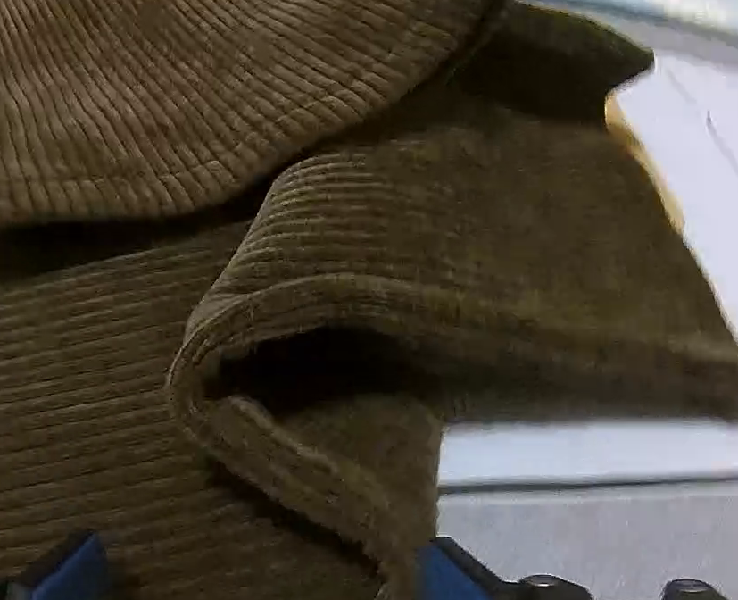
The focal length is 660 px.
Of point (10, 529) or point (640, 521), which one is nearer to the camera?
point (10, 529)

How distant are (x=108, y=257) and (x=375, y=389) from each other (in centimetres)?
10.3

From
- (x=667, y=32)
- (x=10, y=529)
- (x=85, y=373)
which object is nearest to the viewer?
(x=10, y=529)

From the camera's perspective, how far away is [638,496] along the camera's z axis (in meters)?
0.20

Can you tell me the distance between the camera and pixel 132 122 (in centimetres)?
24.0

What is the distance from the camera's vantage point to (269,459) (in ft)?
0.46

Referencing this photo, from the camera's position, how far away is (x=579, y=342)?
0.639ft

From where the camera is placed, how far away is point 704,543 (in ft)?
0.62

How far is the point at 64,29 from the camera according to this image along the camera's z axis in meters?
0.28

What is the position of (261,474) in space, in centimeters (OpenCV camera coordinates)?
(-2.3, 3.8, 14.1)

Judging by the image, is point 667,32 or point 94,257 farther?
point 667,32

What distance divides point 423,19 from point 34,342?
190mm

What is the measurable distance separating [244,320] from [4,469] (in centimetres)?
8.3

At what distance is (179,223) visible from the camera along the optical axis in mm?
228

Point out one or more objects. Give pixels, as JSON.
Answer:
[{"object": "leg hem", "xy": [314, 460]}]

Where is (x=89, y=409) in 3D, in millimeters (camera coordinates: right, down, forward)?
(-80, 30, 179)

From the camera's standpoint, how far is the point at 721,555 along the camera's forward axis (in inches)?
7.38

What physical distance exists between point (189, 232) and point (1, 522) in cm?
11.9
